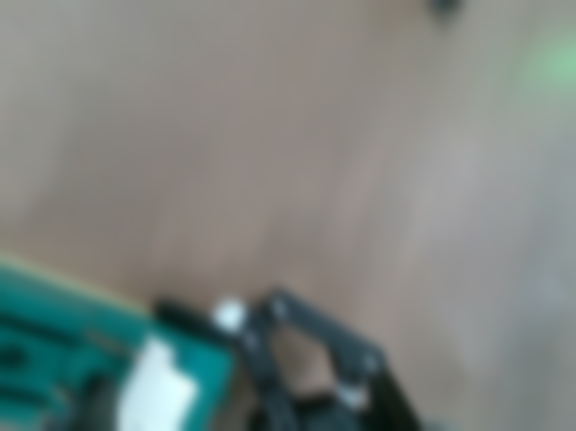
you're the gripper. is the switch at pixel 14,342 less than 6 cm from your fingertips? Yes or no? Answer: No
